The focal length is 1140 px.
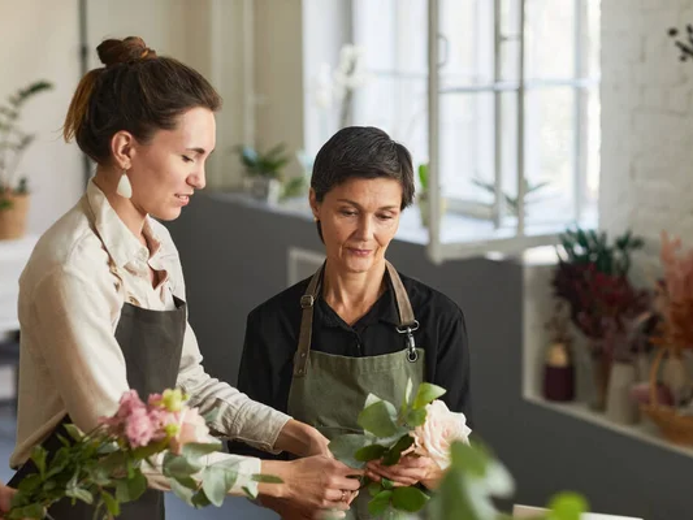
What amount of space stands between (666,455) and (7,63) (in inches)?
174

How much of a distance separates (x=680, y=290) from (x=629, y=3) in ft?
3.44

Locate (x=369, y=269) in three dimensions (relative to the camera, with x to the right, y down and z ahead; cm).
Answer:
(4, 2, 201)

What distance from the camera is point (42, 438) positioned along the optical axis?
1697mm

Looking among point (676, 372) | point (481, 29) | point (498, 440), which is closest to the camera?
point (676, 372)

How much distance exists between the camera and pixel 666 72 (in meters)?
3.74

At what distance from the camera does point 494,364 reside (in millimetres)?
4195

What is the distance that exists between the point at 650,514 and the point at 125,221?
8.07ft

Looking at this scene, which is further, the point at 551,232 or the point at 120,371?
the point at 551,232

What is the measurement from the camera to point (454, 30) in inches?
208

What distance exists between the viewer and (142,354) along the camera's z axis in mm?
1709

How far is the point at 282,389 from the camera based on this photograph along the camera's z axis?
2.01 m

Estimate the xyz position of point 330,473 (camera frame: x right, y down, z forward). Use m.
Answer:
(-0.02, 0.32, 1.68)

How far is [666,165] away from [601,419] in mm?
872

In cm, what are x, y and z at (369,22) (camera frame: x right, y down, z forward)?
(12, -124, 597)

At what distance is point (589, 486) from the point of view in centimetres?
390

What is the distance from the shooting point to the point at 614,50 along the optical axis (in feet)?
13.0

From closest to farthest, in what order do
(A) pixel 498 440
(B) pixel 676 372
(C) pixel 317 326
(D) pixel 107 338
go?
(D) pixel 107 338 < (C) pixel 317 326 < (B) pixel 676 372 < (A) pixel 498 440

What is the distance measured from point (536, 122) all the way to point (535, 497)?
62.3 inches

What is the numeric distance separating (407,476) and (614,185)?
2.64 metres

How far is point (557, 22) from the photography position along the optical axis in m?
4.59

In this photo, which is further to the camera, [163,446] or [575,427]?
[575,427]
